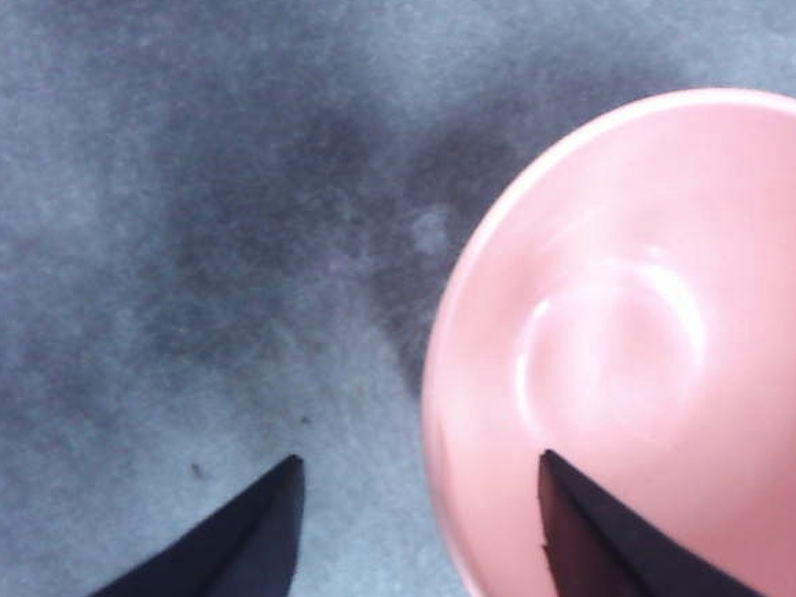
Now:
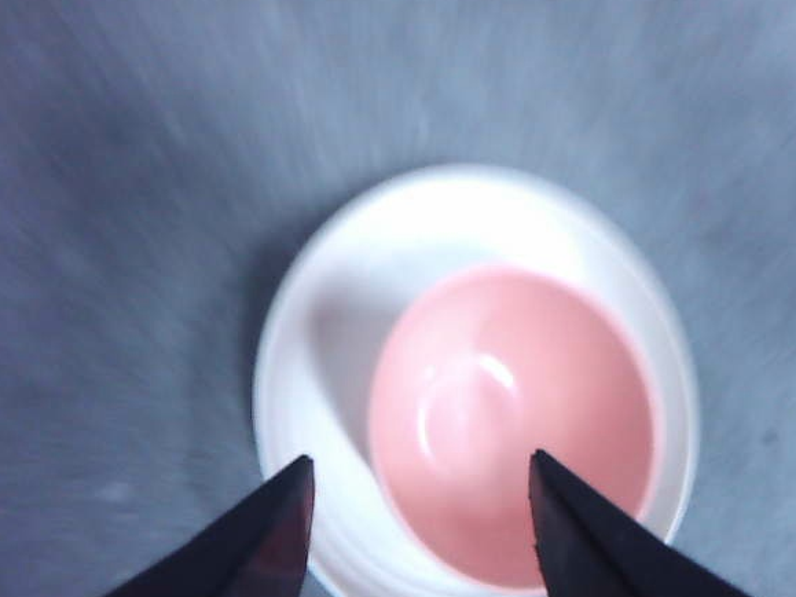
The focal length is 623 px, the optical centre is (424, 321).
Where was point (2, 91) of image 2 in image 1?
out of view
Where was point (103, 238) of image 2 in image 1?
out of view
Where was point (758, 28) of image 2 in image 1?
out of view
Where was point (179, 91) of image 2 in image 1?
out of view
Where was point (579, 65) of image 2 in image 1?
out of view
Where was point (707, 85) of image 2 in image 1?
out of view
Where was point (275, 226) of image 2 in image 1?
out of view
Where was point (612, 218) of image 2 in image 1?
out of view
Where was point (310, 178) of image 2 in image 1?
out of view
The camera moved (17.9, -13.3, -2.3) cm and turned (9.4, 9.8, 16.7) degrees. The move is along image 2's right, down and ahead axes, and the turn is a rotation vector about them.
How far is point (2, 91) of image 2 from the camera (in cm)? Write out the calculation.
In image 1: out of view, so can't triangulate
Estimated depth ≈ 25.4 cm
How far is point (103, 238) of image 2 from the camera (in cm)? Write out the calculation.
In image 1: out of view, so can't triangulate
Estimated depth ≈ 25.6 cm
